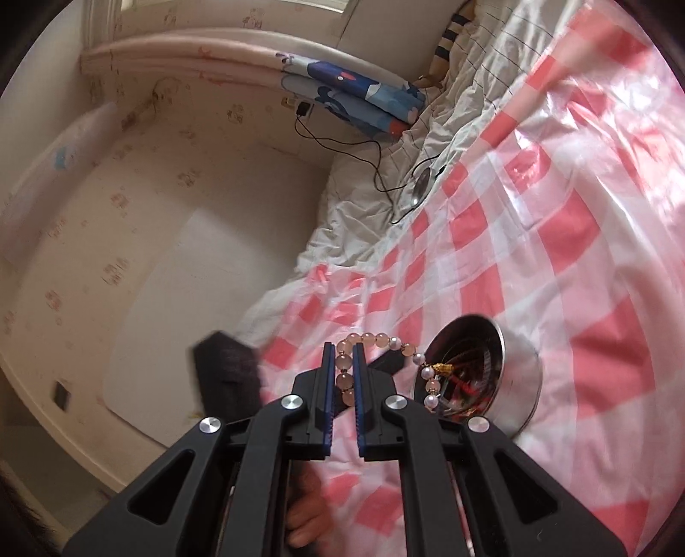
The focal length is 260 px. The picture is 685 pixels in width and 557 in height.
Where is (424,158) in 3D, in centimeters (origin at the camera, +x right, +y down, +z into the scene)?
(19.7, -31.4, 57.2)

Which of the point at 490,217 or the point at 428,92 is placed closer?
the point at 490,217

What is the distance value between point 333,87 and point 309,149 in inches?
19.89

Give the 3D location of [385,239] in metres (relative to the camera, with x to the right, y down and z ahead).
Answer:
(0.109, -0.124, 0.679)

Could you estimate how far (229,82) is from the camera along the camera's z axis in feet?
2.38

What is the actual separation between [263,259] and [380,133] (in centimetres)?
61.4

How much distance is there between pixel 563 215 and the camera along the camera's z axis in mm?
155

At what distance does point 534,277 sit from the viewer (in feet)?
0.59

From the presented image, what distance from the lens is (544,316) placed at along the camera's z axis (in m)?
0.15

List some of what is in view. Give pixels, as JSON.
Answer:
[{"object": "gold charm", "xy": [441, 369]}]

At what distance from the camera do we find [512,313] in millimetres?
191

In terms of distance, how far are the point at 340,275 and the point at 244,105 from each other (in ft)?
3.44

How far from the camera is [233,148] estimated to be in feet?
3.67

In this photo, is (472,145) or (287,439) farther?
(472,145)

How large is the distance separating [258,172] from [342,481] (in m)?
1.20

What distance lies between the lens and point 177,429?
0.61 m

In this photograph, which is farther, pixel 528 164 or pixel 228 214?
pixel 228 214

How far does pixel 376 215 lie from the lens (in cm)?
75.9
